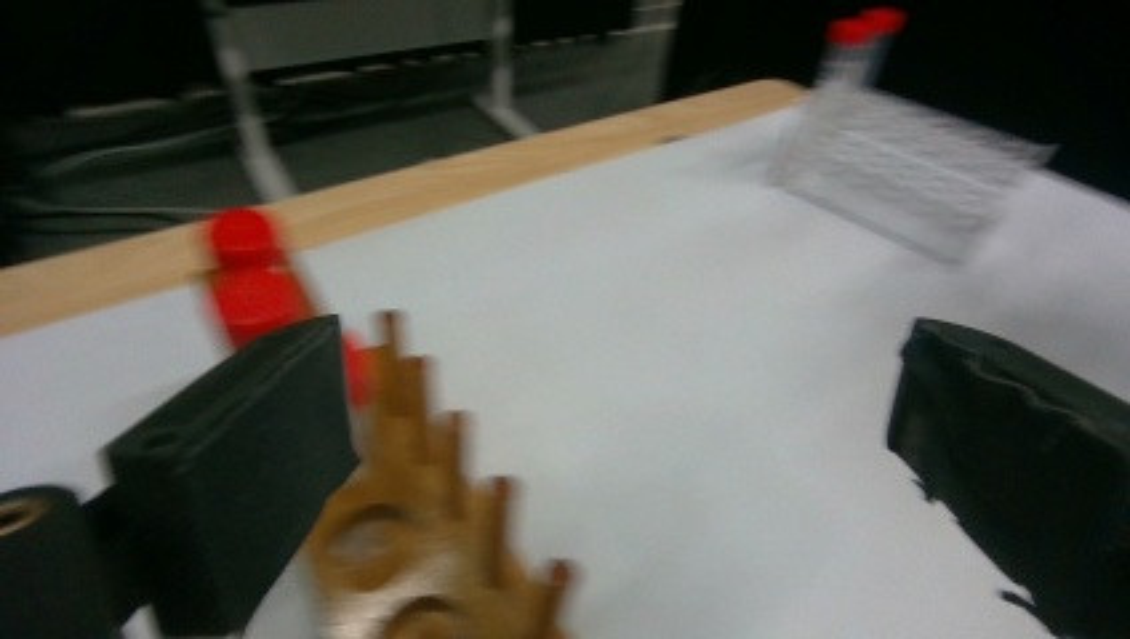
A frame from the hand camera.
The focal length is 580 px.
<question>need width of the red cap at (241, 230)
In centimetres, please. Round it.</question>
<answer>Approx. 2 centimetres.</answer>
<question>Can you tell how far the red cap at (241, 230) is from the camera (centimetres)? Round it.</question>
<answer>Approx. 16 centimetres.</answer>
